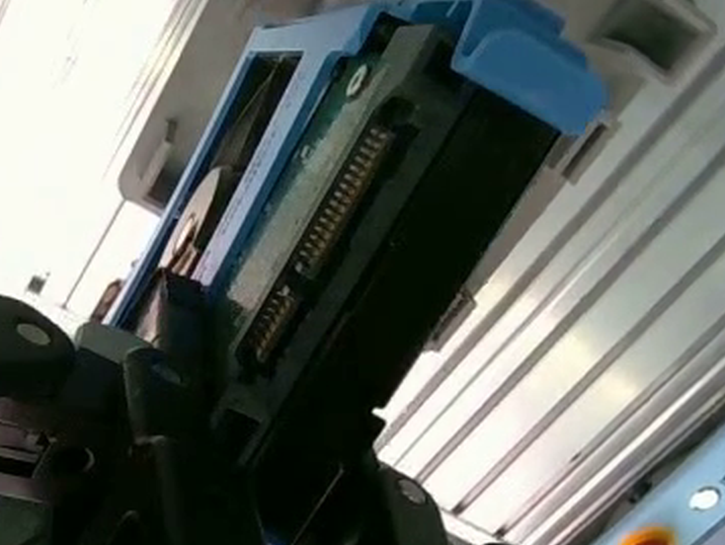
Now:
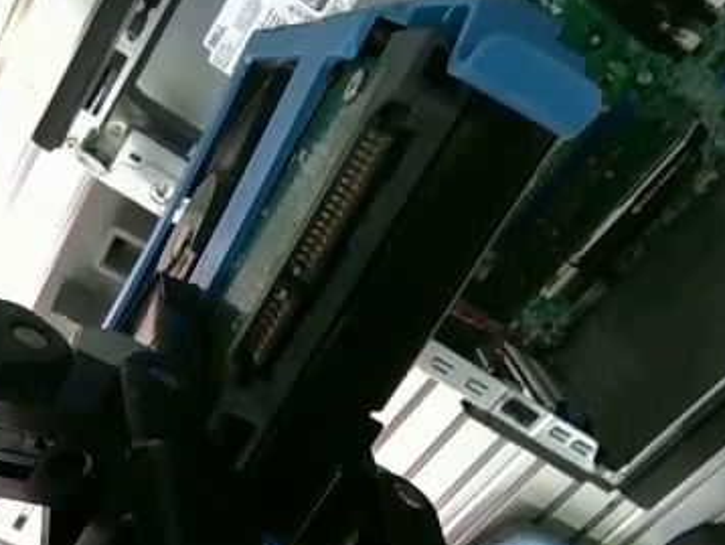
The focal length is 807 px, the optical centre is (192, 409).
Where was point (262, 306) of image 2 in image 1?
moved
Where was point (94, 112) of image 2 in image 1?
out of view
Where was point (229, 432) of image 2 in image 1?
moved
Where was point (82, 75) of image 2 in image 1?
out of view
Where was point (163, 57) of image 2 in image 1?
out of view
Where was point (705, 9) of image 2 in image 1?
out of view
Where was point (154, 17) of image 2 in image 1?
out of view
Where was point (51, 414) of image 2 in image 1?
on the gripper
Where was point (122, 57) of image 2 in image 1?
out of view
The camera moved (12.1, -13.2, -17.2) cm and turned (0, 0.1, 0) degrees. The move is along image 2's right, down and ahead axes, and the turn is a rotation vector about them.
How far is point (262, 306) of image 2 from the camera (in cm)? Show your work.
Match in image 1: it moved, so can't triangulate
Estimated depth ≈ 12.3 cm
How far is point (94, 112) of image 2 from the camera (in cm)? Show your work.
Match in image 1: out of view, so can't triangulate
Estimated depth ≈ 32.2 cm
